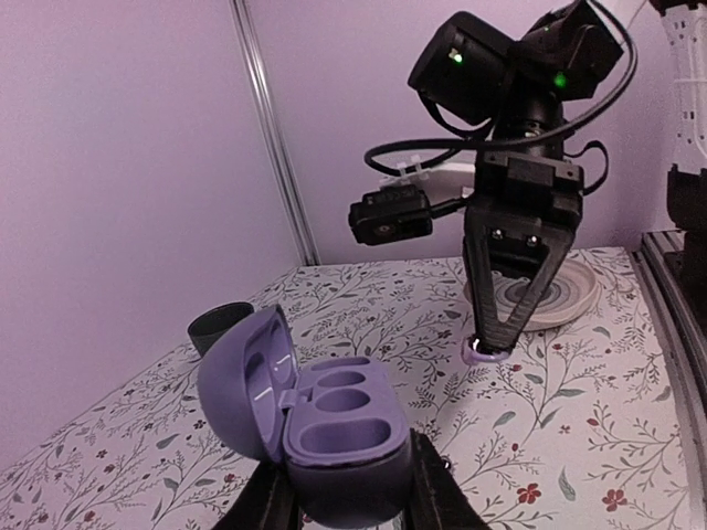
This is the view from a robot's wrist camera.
**Question:** i need the depth for pixel (569, 266)
A. 48.1 centimeters B. 67.8 centimeters
**Answer:** A

**Question:** Tell me the distance between the camera and pixel (470, 399).
A. 32.7 centimeters B. 225.5 centimeters C. 118.5 centimeters D. 62.2 centimeters
**Answer:** A

**Question:** Tell me the distance between pixel (578, 84) and pixel (569, 266).
A. 11.5 centimeters B. 19.7 centimeters C. 33.6 centimeters
**Answer:** C

**Question:** Pixel (521, 72) closer than 40 centimeters to the lens?
A. Yes B. No
**Answer:** A

**Question:** What distance is pixel (512, 456) from the camera at?
A. 37.3 centimeters B. 24.7 centimeters
**Answer:** B

